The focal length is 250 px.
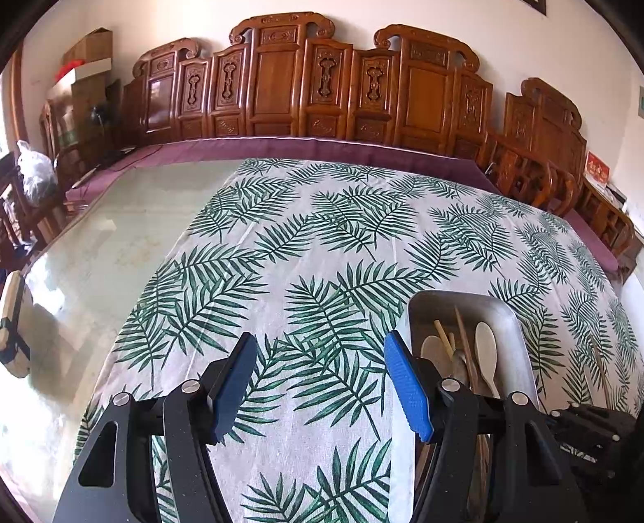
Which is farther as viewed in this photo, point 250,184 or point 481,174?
point 481,174

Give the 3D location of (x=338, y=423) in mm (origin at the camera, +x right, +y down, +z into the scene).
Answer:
(13, 129, 173)

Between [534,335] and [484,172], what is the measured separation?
99.1 centimetres

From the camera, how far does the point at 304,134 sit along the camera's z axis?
108.0 cm

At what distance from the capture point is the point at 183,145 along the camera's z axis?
102.8cm

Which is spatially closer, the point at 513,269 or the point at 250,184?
the point at 513,269

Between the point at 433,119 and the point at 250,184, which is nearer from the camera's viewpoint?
the point at 250,184

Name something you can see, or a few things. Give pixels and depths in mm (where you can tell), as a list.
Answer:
- loose chopstick [601,367]
- tray [511,321]: 192 mm

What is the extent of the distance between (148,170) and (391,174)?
62.8 cm

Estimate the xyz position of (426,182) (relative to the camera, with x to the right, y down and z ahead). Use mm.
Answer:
(230, -176, 505)

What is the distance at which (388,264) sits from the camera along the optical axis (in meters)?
0.310

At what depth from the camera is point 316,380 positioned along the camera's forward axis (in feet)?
0.657

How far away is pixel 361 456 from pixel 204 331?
0.608 ft

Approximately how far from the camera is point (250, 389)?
0.622 feet

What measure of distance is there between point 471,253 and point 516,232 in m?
0.187

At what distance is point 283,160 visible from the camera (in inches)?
21.42

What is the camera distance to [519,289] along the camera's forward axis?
289 millimetres

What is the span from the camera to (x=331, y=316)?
24.9 cm
